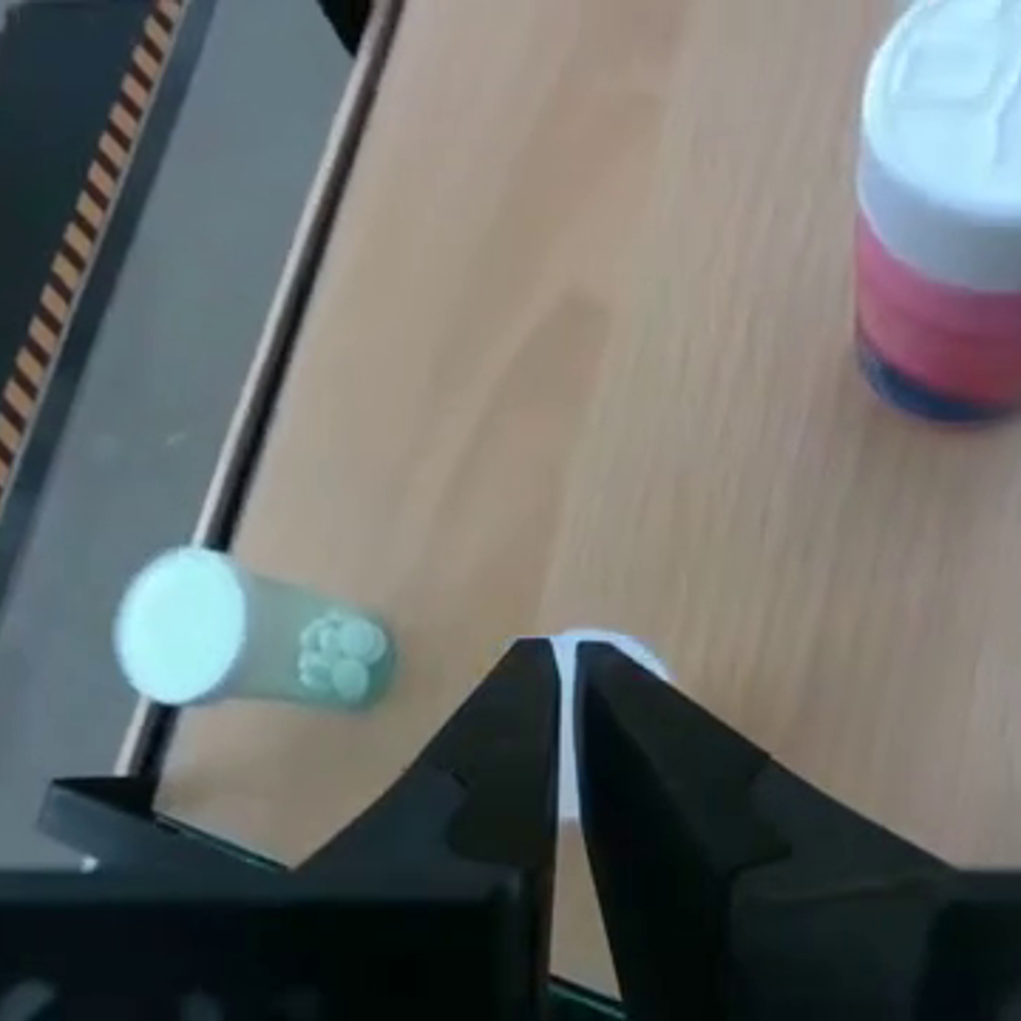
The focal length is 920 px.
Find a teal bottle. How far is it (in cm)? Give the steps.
Location: (248, 639)
Edges: (253, 699), (257, 574)
Size in the image = √((257 - 253)² + (699 - 574)²) = 125 px
Actual size ≈ 2.3 cm
Depth = focal length · actual size / size in the image = 920 · 2.3 / 125 = 16.9 cm
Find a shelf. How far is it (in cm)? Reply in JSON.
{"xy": [704, 426], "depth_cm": 19.7}
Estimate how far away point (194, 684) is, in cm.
15.3
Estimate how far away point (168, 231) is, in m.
1.642
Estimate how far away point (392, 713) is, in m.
0.207
